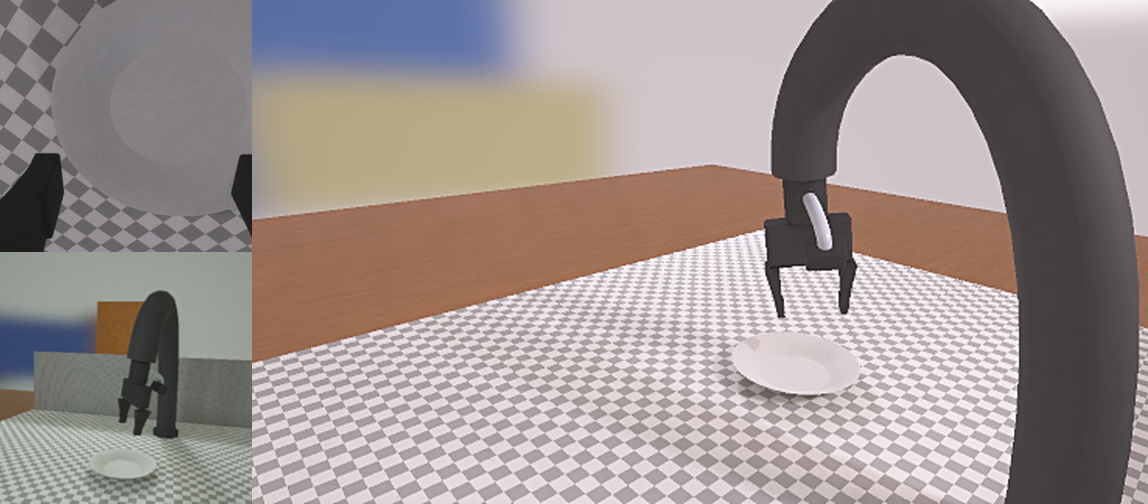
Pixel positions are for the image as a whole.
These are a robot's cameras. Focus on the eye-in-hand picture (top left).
nearer item, pixel (121, 41) vs pixel (200, 195)	pixel (121, 41)
measured depth of the plate at (182, 100)	19 cm
pixel (22, 6) observed depth	18 cm
est. distance pixel (22, 6) to the plate at (182, 100)	11 cm
measured depth of pixel (130, 247)	28 cm
closer to viewer pixel (90, 229) vs pixel (117, 71)	pixel (117, 71)
Distance (pixel (93, 38), pixel (130, 247))	20 cm
pixel (93, 38) z distance from camera	16 cm
